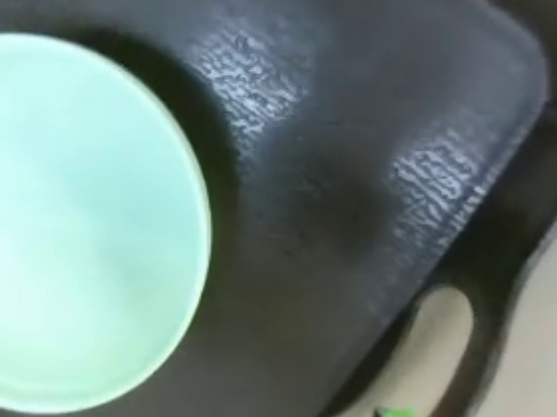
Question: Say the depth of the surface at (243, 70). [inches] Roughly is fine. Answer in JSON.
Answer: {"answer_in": 9}

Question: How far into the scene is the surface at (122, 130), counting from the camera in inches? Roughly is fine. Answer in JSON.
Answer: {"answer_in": 9}

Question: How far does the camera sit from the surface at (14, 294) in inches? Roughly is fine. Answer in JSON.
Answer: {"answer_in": 9}

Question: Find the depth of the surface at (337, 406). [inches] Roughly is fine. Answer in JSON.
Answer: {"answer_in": 10}

